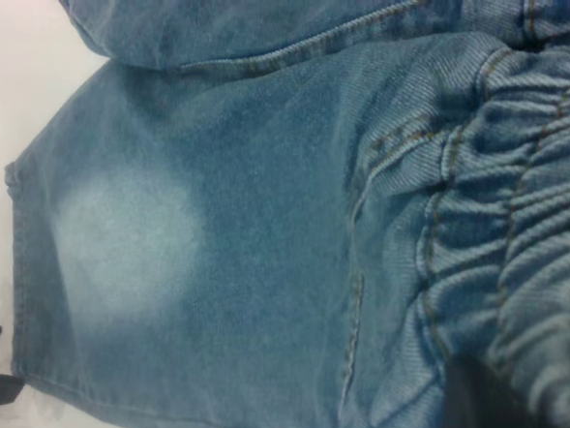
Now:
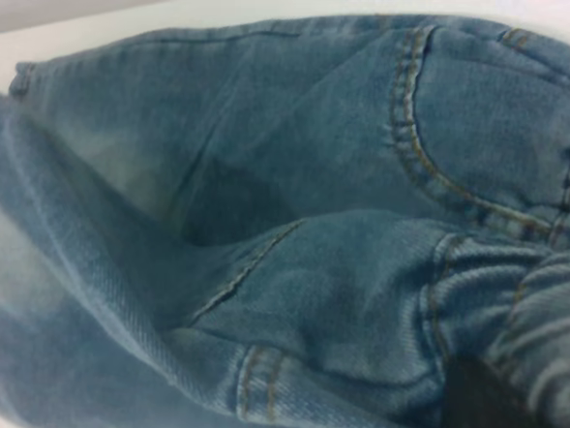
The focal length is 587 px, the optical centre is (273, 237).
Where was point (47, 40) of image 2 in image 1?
out of view
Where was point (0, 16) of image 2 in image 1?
out of view
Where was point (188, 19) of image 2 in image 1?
out of view
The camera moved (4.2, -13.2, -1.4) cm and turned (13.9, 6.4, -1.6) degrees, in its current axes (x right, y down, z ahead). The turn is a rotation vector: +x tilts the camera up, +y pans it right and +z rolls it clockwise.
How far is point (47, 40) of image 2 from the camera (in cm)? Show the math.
Same point in image 1: out of view, so can't triangulate
Estimated depth ≈ 55.2 cm
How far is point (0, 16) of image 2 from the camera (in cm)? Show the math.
Same point in image 1: out of view, so can't triangulate
Estimated depth ≈ 61.4 cm
